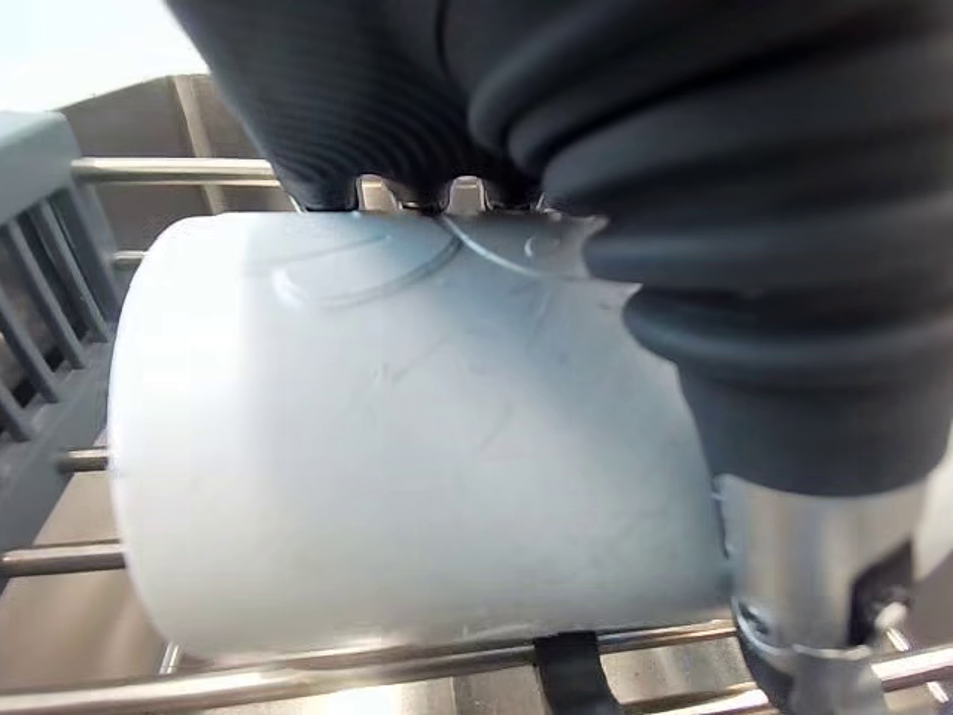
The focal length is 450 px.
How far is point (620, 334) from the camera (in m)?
0.074
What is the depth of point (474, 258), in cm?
7.8
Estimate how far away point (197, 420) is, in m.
0.067
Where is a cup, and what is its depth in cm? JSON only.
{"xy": [401, 446], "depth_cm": 6.9}
